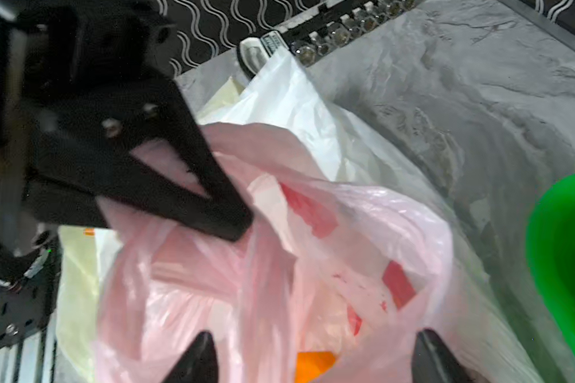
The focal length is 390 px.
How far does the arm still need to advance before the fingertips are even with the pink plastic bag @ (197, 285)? 44 mm
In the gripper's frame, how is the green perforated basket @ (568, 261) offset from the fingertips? right by 196 mm / down by 129 mm / forward by 168 mm
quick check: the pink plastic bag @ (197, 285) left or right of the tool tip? left
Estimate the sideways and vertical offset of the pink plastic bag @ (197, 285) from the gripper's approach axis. left by 46 mm / down by 24 mm
